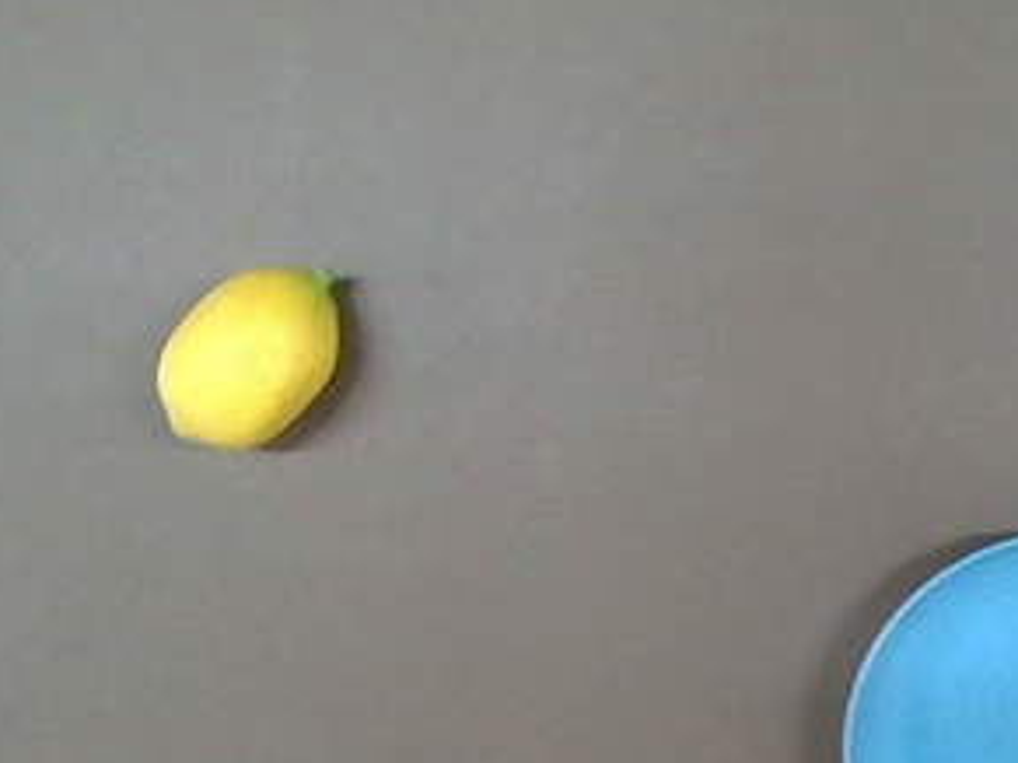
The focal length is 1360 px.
So the gripper opens to 100 millimetres. Is the lemon seen at column 246, row 358 too wide for it?
=> Nope.
Toward which side of the image, left or right, must the lemon seen at column 246, row 358 move to be horizontally centred?
=> Right.
